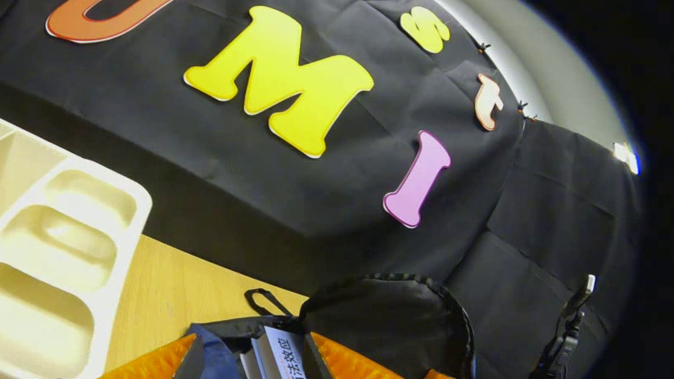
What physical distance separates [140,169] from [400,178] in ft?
2.043

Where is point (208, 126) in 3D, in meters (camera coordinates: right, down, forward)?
(-0.216, -0.134, 0.411)

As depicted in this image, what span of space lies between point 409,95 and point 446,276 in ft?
2.075

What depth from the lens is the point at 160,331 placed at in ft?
0.735

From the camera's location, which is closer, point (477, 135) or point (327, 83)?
point (327, 83)

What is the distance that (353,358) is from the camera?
0.099m

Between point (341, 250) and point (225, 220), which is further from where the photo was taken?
point (341, 250)

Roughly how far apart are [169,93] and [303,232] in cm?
43.7

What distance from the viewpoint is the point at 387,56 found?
22.98 inches

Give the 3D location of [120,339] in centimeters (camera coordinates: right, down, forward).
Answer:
(-22.7, 18.3, 16.7)

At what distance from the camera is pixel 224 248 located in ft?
1.632

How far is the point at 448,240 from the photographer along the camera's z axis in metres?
0.788

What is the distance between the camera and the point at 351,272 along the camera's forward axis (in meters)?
0.721

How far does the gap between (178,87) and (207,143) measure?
0.433 feet

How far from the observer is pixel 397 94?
0.630m

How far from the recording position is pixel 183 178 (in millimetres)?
408

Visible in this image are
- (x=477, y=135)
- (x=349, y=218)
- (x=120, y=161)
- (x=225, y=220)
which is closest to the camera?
(x=120, y=161)

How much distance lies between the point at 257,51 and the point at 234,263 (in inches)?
20.10

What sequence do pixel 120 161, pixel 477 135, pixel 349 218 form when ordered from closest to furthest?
1. pixel 120 161
2. pixel 349 218
3. pixel 477 135

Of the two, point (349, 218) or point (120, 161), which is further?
point (349, 218)

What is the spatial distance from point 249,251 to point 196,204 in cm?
17.3

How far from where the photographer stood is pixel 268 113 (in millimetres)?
469

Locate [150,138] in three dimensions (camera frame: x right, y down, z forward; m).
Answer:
(-0.304, -0.113, 0.357)
